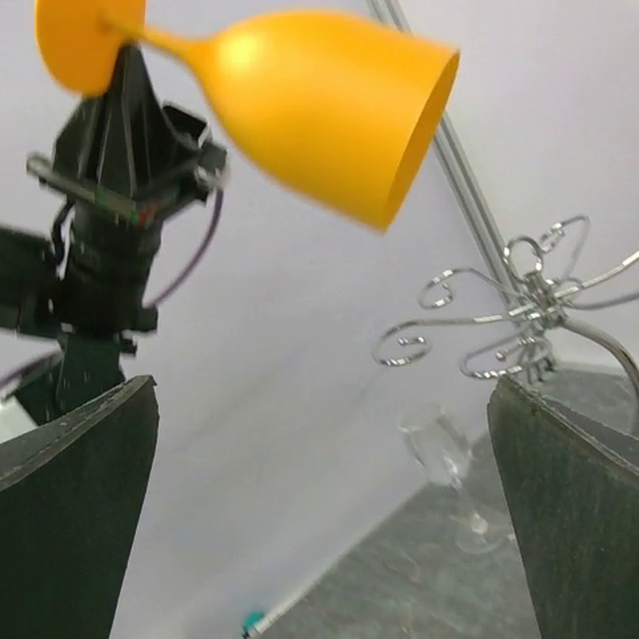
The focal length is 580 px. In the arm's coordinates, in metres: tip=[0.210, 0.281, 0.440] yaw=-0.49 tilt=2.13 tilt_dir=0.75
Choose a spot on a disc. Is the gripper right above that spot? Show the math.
Disc: at (79, 43)
Going straight down, the gripper lands: below the image
Error right in the image ≈ -0.049 m
Error up in the image ≈ 0.144 m
Image right, in the arm's axes = (cos(yaw), sin(yaw)) = (cos(-0.49), sin(-0.49)) = (0.882, -0.471)
Image up, in the arm's axes = (-sin(yaw), cos(yaw)) = (0.471, 0.882)
Move = error right × image right + error up × image up = -0.049 × (0.882, -0.471) + 0.144 × (0.471, 0.882) = (0.025, 0.150) m
New position = tip + move = (0.210, 0.281) + (0.025, 0.150) = (0.235, 0.431) m
Distance to move = √(0.025² + 0.150²) = 0.152 m
Lined up (within 0.02 m)? 0.152 ≥ 0.02, so no
